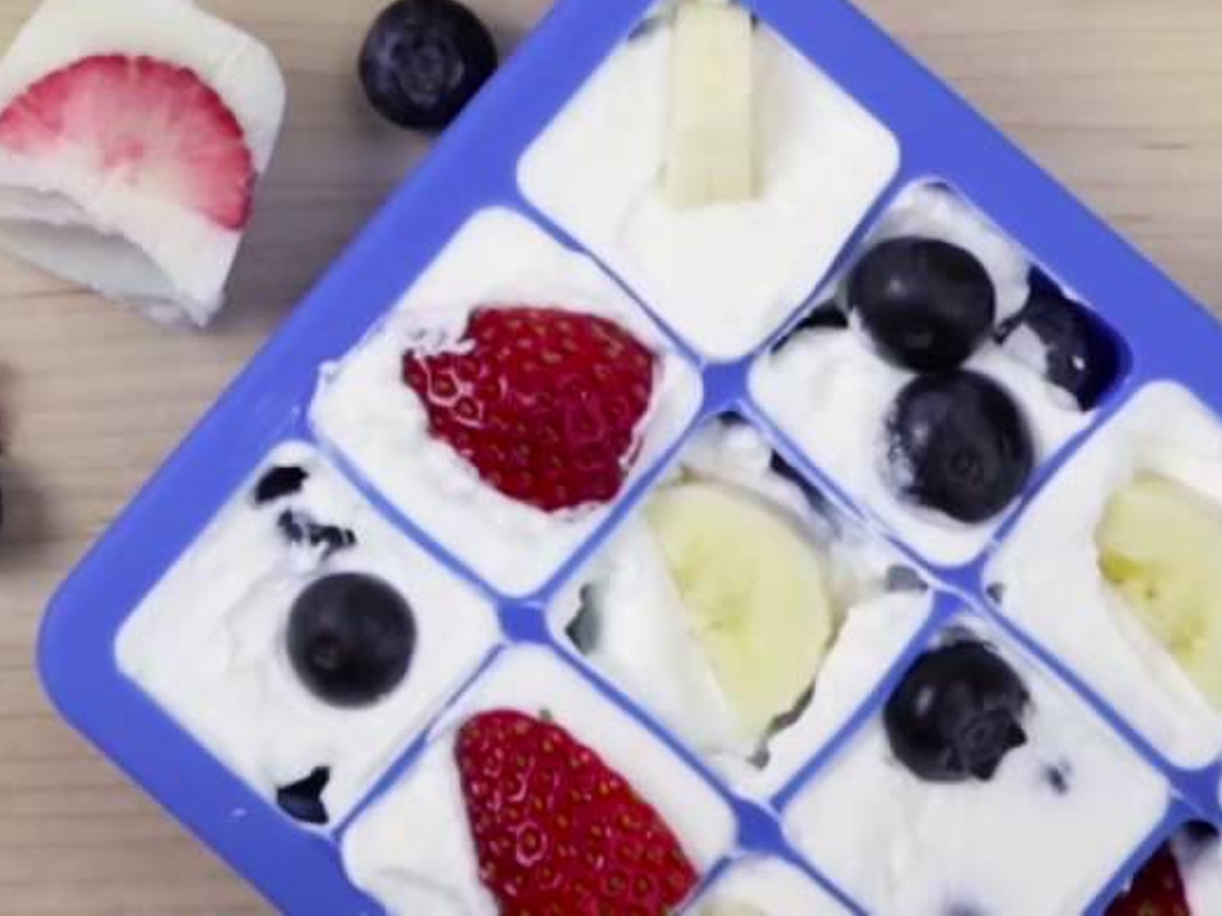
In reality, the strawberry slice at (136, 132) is 14 mm wide.
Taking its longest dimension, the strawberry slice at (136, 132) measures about 27 mm.
